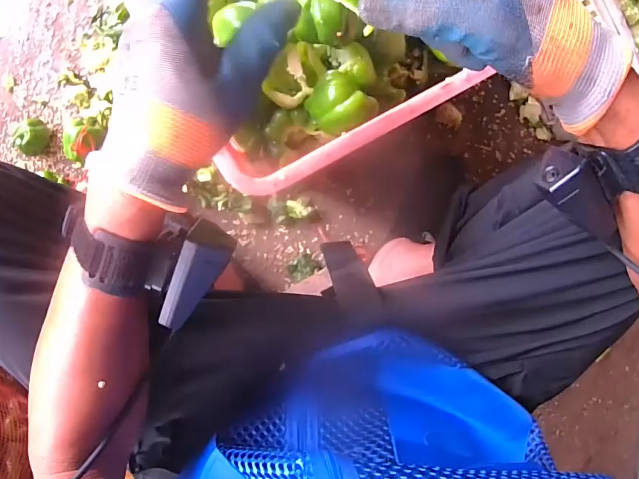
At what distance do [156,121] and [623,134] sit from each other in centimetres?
25.4

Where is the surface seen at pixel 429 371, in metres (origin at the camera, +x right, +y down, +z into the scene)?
(0.096, 0.113, 0.375)

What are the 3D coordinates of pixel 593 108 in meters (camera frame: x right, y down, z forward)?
(0.144, -0.064, 0.200)

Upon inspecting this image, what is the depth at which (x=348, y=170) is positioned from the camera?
2.251 feet

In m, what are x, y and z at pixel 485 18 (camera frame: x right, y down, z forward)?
(0.079, -0.099, 0.183)

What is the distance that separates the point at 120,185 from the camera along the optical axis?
227mm

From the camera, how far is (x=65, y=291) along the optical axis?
25.5cm

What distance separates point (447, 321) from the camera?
1.161 feet

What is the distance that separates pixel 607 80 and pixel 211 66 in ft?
0.668

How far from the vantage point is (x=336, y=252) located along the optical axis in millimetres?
460

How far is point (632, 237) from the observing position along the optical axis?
0.268 meters

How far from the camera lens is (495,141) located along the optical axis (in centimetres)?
68.5

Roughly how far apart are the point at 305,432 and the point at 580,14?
343mm

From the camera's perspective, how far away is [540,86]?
20.3 cm

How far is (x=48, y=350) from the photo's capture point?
0.257 m
